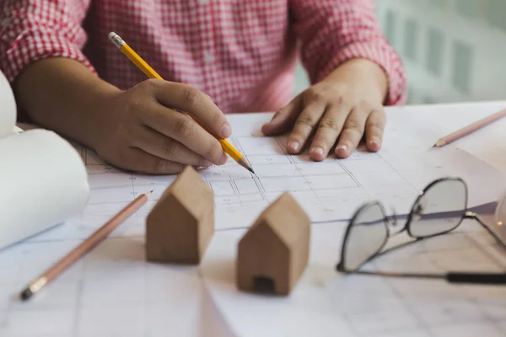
Question: Teleop here, how wide is the small wooden house model at (274,248) so I can set the jaws?
Answer: 46 mm

Question: Looking at the brown wooden pencil at (83,247), how wide is it?
Answer: 8 mm

Question: How long is the yellow pencil at (154,74)?
Answer: 178 mm

Question: Estimate the camera's range to the brown wooden pencil at (83,247).
Answer: 660 mm

Question: What is the maximum extent of the small wooden house model at (274,248)?
Answer: 65 mm

Question: Guess how far the eyeglass lens at (365,237) is from the lens.
Answer: 641 mm

